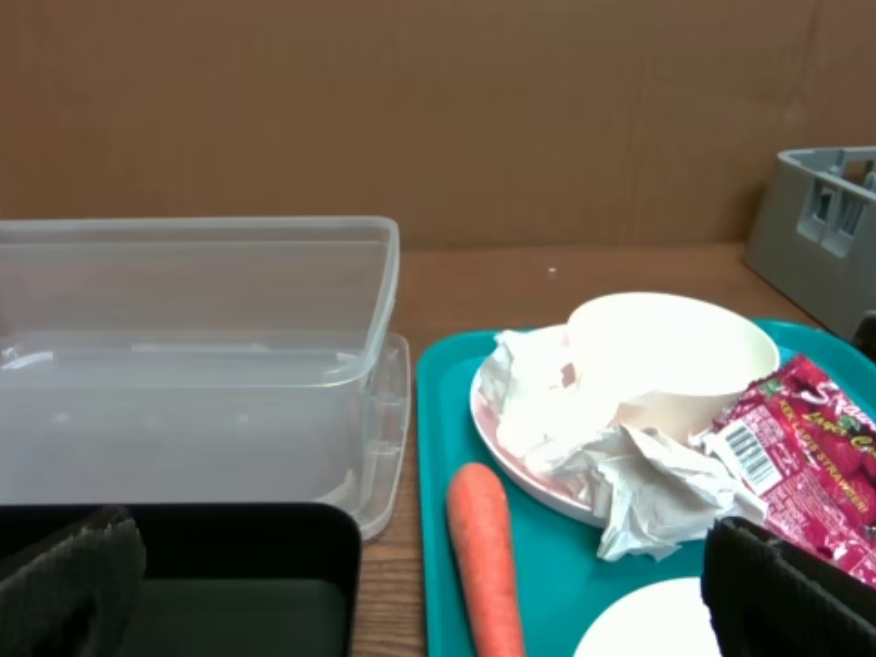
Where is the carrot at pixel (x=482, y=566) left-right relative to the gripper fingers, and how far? Roughly 1.0 inches to the right.
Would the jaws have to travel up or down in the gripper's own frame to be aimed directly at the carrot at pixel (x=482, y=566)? Move down.
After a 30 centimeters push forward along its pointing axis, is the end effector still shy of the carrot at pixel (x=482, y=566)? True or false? False
